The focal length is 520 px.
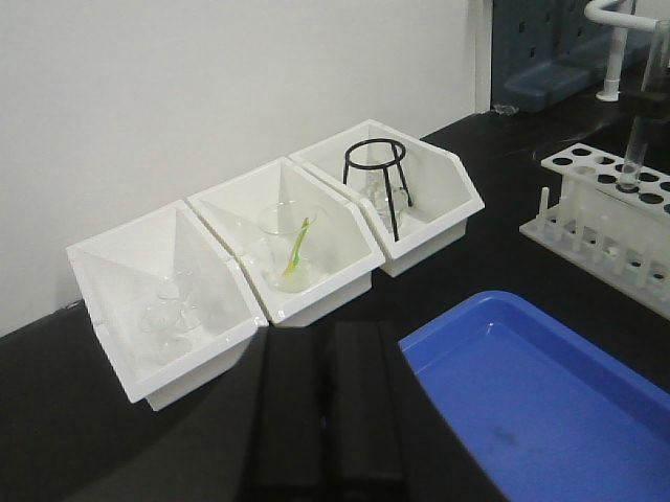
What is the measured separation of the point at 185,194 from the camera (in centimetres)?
75.9

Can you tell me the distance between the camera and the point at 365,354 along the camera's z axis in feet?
0.329

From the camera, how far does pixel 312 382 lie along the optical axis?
9.4 cm

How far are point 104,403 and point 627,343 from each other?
56.4 centimetres

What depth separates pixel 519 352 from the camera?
21.39 inches

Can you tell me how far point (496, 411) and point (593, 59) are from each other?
31.67 inches

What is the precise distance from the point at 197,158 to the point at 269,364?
26.74 inches

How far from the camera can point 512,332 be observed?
563 mm

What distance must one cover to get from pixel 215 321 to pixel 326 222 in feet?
0.609

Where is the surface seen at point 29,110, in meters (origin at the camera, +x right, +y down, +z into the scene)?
(-0.343, -0.141, 0.606)

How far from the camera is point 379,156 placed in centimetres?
71.9

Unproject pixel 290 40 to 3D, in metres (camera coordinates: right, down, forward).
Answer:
(-0.049, -0.275, 0.744)

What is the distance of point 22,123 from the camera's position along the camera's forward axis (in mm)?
607

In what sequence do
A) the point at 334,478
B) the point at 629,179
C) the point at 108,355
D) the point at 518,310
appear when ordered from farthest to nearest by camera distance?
the point at 629,179
the point at 518,310
the point at 108,355
the point at 334,478

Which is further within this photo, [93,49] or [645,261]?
[93,49]

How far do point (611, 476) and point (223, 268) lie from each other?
41.1 cm

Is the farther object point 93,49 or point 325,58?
point 325,58

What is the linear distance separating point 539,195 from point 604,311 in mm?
239

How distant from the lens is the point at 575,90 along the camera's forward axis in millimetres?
965

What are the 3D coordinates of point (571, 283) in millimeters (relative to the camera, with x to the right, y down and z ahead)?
(290, 62, 612)

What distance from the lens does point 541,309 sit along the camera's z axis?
588 mm

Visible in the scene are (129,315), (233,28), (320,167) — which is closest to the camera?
(129,315)

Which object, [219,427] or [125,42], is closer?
[219,427]
